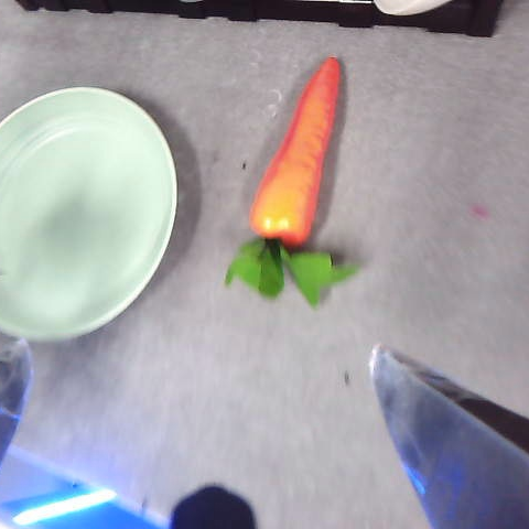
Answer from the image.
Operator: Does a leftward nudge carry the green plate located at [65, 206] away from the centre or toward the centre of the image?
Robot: away from the centre
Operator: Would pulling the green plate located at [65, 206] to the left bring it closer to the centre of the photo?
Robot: no
